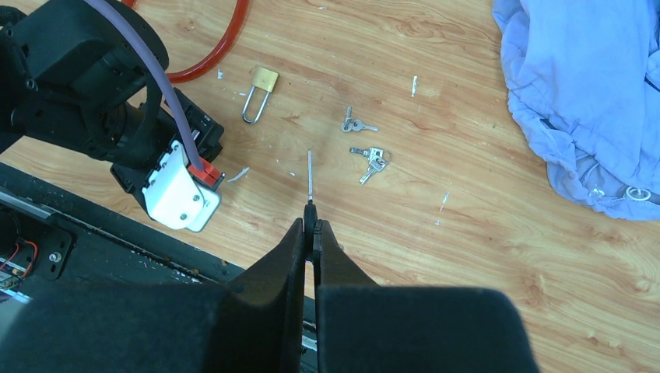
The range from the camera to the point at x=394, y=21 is 42.0 centimeters.
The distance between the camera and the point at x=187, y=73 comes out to 44.0 centimeters.
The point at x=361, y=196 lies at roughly 41.8 centimeters from the camera.
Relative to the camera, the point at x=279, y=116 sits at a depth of 43.3 centimeters.
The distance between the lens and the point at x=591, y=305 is 38.4 centimeters.
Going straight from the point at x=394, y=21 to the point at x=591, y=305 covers 41.3 centimeters.
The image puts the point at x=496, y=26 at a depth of 40.6 centimeters.
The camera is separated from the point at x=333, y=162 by 42.3 centimeters.
